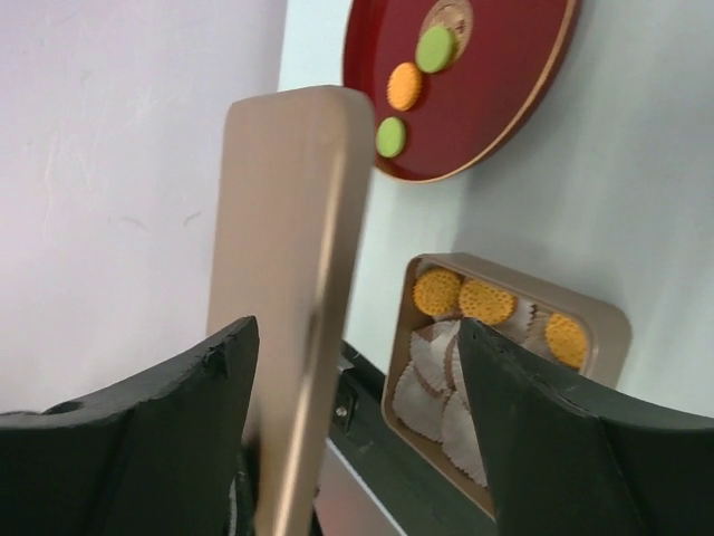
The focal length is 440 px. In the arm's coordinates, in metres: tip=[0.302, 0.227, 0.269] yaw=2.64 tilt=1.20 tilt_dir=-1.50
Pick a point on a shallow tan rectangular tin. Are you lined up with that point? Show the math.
Shallow tan rectangular tin: pixel (606, 326)
Going straight down, the gripper lands at: (358, 320)
Error right in the image ≈ -0.018 m (measured in the arm's xy plane; from this camera angle, the point appears right of the landing spot)
Error up in the image ≈ -0.020 m
Image right, in the arm's axes = (cos(yaw), sin(yaw)) = (cos(2.64), sin(2.64)) = (-0.877, 0.481)
Image up, in the arm's axes = (-sin(yaw), cos(yaw)) = (-0.481, -0.877)
Move = error right · image right + error up · image up = -0.018 · (-0.877, 0.481) + (-0.020) · (-0.481, -0.877) = (0.025, 0.009) m
New position = tip + move = (0.302, 0.227) + (0.025, 0.009) = (0.327, 0.236) m
Length of the move = √(0.025² + 0.009²) = 0.027 m
Lined up (within 0.02 m)? 0.027 ≥ 0.02, so no
